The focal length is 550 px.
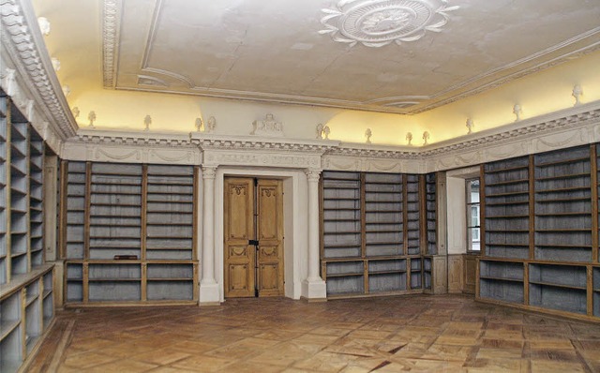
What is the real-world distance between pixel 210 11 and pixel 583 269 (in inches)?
237

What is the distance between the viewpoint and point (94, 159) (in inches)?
353

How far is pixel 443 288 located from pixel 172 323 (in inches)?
214

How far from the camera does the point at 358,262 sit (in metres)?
10.3

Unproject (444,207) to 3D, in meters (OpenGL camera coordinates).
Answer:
(2.75, -0.40, -10.54)

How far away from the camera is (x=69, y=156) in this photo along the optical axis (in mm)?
8859

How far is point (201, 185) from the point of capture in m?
9.49

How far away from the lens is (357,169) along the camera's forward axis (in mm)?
10383

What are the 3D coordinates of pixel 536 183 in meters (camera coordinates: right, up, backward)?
(3.58, 0.05, -8.38)

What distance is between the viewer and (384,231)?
10594mm

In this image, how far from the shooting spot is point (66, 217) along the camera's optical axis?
888 centimetres

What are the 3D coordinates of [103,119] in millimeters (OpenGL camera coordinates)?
(-3234, 1104, -9125)

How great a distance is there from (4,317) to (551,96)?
299 inches

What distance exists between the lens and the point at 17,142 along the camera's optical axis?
5703mm

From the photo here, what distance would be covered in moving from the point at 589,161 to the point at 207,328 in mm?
5615

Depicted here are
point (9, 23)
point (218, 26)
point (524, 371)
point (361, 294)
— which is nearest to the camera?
point (9, 23)

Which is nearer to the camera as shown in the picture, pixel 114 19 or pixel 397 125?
pixel 114 19

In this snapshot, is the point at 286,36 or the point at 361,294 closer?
the point at 286,36

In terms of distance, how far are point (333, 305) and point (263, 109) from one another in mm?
3648

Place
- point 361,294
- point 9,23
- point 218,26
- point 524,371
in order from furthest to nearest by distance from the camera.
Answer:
point 361,294 > point 218,26 > point 524,371 > point 9,23

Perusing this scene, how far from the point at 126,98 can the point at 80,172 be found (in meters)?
1.43

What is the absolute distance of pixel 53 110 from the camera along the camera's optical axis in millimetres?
6602

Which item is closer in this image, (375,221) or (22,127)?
(22,127)
